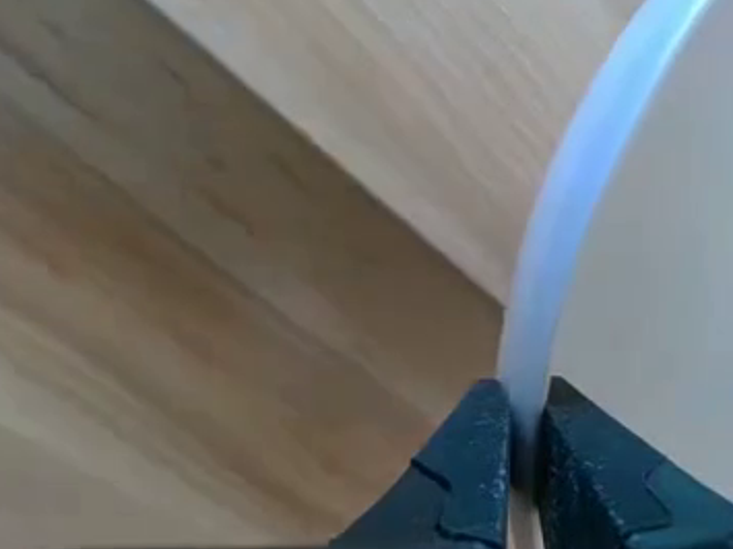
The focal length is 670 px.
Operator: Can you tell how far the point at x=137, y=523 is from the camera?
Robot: 22.7 centimeters.
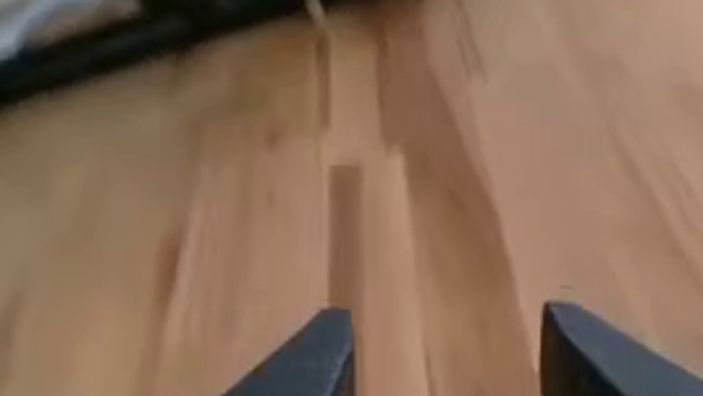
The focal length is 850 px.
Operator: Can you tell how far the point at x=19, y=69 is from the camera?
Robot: 72.8 centimeters.
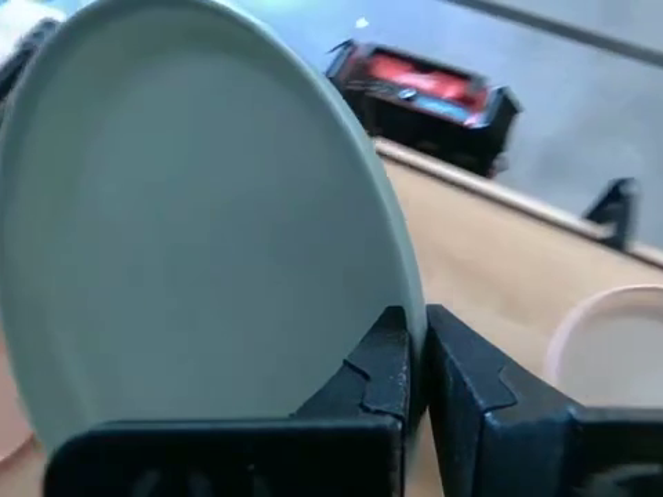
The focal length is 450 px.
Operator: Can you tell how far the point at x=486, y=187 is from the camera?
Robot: 47.4 centimeters.
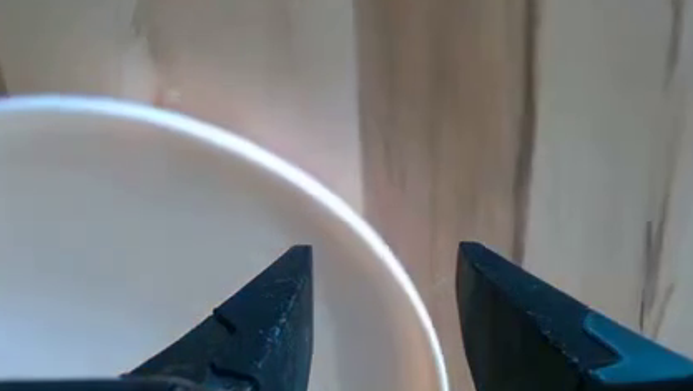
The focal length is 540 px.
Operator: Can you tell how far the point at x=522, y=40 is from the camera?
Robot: 12.9 centimeters.
